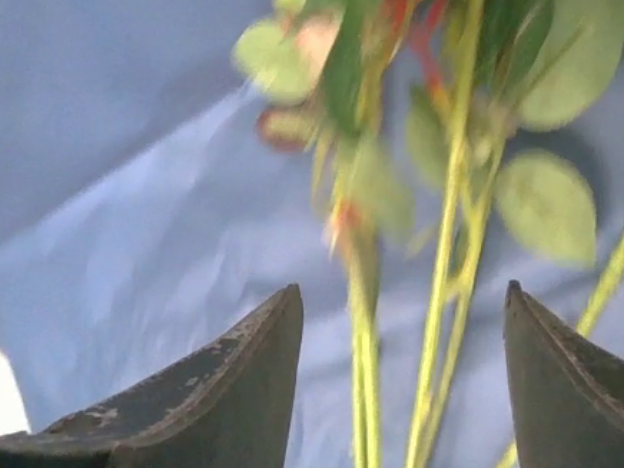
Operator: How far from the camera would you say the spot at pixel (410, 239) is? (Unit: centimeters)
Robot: about 25.1 centimeters
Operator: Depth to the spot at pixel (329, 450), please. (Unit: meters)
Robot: about 0.292 meters
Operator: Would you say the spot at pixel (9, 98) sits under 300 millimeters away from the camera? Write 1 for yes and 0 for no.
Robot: 0
